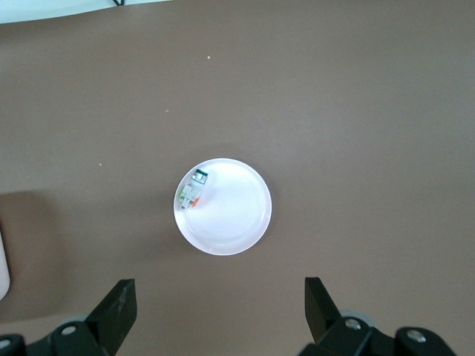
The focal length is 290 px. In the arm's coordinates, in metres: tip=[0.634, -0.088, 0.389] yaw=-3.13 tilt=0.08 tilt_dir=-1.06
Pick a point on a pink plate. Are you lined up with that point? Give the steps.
Pink plate: pixel (226, 208)
Spot straight below the gripper: (239, 201)
Offset right in the picture ≈ -0.025 m
Offset up in the picture ≈ -0.015 m
Picture right, in the arm's axes = (cos(yaw), sin(yaw)) = (cos(-3.13), sin(-3.13)) = (-1.000, -0.012)
Picture up, in the arm's axes = (-sin(yaw), cos(yaw)) = (0.012, -1.000)
Move = offset right × picture right + offset up × picture up = -0.025 × (-1.000, -0.012) + (-0.015) × (0.012, -1.000) = (0.025, 0.015) m
Goal = tip + move = (0.634, -0.088) + (0.025, 0.015) = (0.659, -0.073) m
Length of the move = √(0.025² + 0.015²) = 0.029 m
Lined up (within 0.02 m)? 0.029 ≥ 0.02, so no
